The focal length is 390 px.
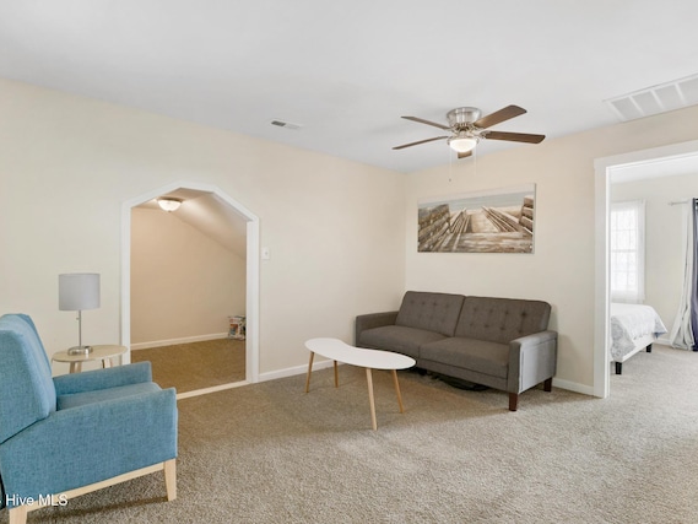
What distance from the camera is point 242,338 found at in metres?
6.20

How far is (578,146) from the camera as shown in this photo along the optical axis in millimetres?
3772

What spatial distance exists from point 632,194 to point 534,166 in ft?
11.7

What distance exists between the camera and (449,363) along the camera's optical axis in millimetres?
3747

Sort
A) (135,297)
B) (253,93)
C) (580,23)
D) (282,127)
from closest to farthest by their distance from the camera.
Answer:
(580,23) → (253,93) → (282,127) → (135,297)

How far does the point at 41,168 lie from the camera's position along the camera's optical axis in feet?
9.49

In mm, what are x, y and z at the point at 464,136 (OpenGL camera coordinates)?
(916, 994, -3101)

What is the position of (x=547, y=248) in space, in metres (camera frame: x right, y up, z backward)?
(2.05, 0.14, -4.03)

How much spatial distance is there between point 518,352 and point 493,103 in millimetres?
2033

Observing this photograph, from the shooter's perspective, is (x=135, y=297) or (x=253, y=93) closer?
(x=253, y=93)

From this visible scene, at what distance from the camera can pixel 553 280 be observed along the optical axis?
3977 millimetres

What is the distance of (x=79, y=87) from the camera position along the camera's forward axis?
9.47 ft

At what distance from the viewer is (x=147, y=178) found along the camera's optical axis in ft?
11.0

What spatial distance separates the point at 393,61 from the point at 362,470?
252 centimetres

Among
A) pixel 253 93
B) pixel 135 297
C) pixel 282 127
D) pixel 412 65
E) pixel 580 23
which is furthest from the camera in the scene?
pixel 135 297

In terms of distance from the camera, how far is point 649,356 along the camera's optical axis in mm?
5224

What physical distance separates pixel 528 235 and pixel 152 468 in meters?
3.88

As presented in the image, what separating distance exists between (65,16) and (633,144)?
13.8 feet

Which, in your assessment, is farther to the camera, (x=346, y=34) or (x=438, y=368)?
(x=438, y=368)

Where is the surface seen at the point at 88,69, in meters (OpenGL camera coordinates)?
(-1.73, 1.28, -2.60)

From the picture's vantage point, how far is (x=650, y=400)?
3574 millimetres

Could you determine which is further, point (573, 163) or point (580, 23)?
point (573, 163)

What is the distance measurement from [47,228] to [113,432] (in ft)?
6.01
